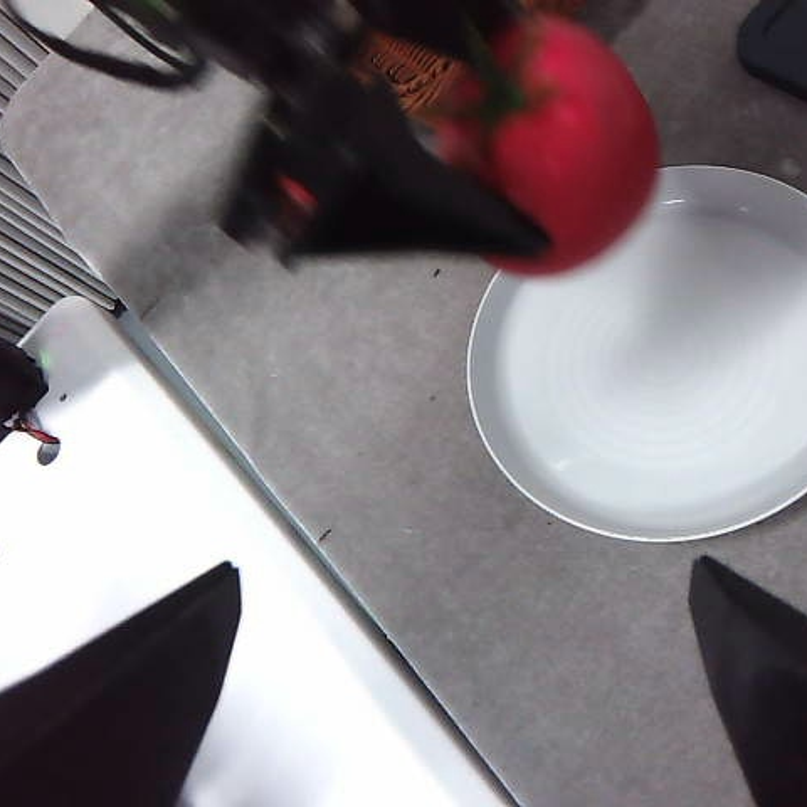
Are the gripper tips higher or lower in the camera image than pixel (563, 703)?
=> higher
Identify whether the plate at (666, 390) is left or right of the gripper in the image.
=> right
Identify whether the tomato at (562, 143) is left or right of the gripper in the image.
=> right
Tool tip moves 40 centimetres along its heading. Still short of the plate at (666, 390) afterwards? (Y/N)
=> N
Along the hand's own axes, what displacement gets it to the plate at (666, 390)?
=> right: 9.3 centimetres, down: 5.1 centimetres, forward: 22.5 centimetres
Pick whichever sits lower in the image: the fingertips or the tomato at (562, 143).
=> the fingertips
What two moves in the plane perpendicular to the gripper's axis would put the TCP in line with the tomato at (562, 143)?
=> right: 2.8 centimetres, up: 6.2 centimetres
